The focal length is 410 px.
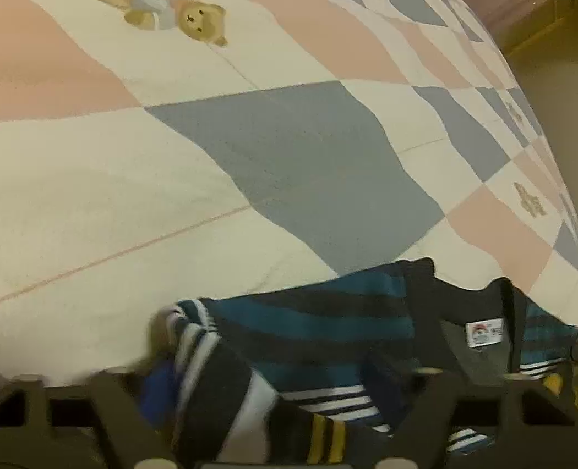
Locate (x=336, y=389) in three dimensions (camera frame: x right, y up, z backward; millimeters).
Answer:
(19, -62, -157)

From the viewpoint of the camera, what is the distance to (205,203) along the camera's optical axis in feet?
0.50

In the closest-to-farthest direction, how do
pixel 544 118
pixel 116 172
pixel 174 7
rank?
1. pixel 116 172
2. pixel 174 7
3. pixel 544 118

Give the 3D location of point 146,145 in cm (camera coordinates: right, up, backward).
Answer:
(-5.3, 3.3, -14.4)

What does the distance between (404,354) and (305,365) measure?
2.60 inches

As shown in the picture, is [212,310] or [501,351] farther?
[501,351]

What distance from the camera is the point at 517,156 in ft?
1.78

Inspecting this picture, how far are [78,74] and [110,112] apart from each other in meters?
0.02

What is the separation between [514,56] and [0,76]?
2.27 m

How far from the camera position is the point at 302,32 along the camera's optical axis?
26.0cm

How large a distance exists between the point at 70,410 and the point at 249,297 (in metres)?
0.08

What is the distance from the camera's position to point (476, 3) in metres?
1.43

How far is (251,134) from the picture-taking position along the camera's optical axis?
185 mm

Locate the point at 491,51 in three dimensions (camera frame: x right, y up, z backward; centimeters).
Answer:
(48.2, 44.1, -82.5)

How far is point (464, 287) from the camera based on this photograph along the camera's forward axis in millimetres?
270

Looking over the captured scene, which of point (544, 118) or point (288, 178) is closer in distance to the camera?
point (288, 178)

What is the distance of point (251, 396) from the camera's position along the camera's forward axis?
0.13 metres

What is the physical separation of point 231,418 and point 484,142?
1.502 ft

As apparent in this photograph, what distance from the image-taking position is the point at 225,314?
14.0cm

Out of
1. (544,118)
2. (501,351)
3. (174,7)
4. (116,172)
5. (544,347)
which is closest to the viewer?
(116,172)

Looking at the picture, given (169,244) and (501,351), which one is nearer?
(169,244)

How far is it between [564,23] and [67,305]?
221.2cm

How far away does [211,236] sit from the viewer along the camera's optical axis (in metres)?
0.15
